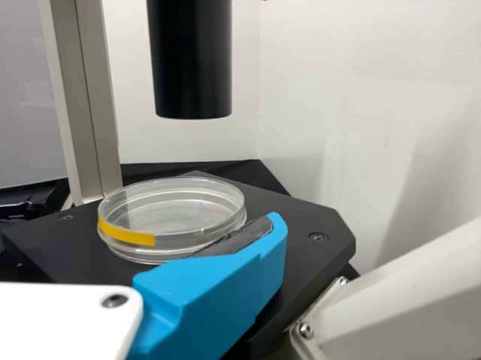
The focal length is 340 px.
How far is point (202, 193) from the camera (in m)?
0.25
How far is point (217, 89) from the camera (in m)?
0.19
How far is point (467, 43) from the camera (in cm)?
31.3
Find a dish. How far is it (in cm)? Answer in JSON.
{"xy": [171, 214], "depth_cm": 22.1}
